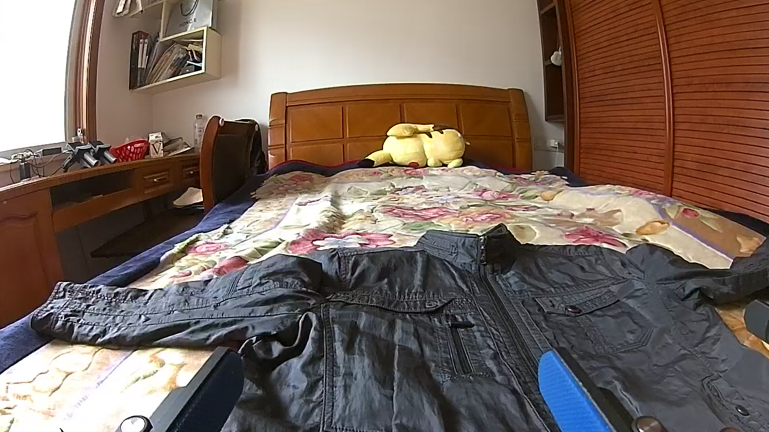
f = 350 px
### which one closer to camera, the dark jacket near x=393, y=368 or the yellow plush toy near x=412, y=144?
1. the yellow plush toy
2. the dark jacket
2

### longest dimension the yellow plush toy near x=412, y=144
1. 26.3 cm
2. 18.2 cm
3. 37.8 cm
3

